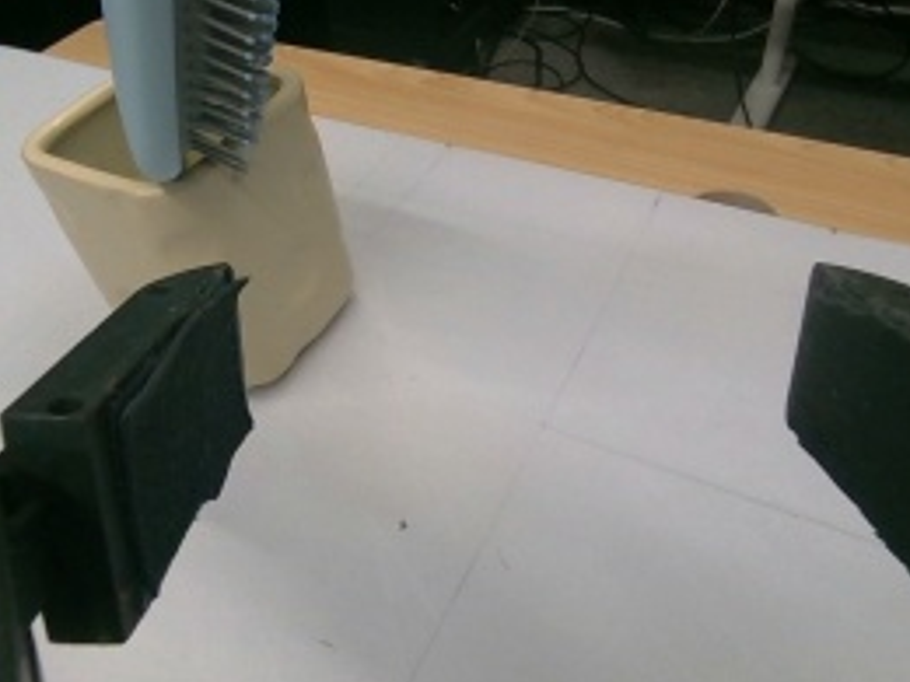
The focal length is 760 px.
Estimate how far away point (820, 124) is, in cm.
151.1
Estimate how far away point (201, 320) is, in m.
0.084
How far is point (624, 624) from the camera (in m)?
0.232
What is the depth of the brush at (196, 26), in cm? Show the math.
True size ≈ 3.9 cm
Edges: (110, 26), (274, 26)
Size in pixels = 274 − 110 = 164 px
Depth = focal length × true size / size in pixels = 760 × 3.9 / 164 = 18.1 cm
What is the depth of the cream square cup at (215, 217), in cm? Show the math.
True size ≈ 9.5 cm
Edges: (98, 284), (320, 158)
Size in pixels = √((320 − 98)² + (284 − 158)²) = 255 px
Depth = focal length × true size / size in pixels = 760 × 9.5 / 255 = 28.3 cm
